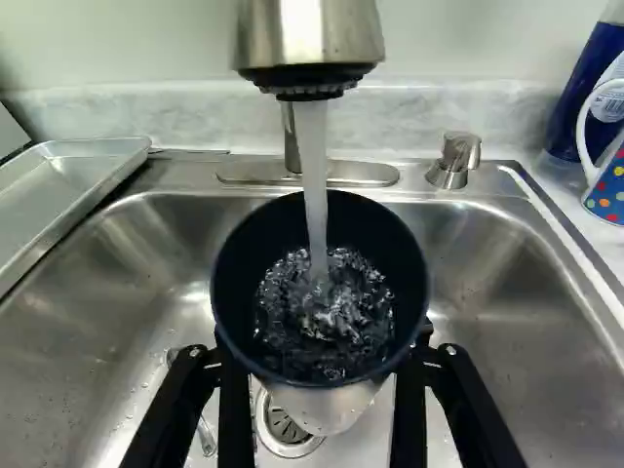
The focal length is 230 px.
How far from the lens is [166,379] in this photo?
10.6cm

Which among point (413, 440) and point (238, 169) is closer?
point (413, 440)

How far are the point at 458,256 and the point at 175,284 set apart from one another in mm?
460

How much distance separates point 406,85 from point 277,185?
0.226 m

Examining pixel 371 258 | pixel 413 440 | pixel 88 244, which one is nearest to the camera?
pixel 413 440

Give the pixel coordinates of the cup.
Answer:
[420, 279]

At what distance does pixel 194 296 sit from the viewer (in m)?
0.421

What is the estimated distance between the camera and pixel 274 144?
15.26 inches

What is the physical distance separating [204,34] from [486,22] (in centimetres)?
36.8

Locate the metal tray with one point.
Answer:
[73,195]

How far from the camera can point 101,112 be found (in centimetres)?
37.4

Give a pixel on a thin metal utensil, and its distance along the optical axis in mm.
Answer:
(205, 435), 303 mm

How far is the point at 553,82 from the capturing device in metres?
0.311

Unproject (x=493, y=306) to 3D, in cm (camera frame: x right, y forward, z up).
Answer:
(23.2, 31.1, -8.4)

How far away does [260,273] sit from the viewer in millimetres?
136

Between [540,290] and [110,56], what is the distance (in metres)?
0.653

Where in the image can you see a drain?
[287,429]

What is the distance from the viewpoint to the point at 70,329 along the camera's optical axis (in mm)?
279

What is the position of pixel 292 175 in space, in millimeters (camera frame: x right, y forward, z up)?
(-39, 318, 93)

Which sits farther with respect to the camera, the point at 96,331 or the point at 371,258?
the point at 96,331

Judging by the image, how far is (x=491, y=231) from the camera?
0.937ft
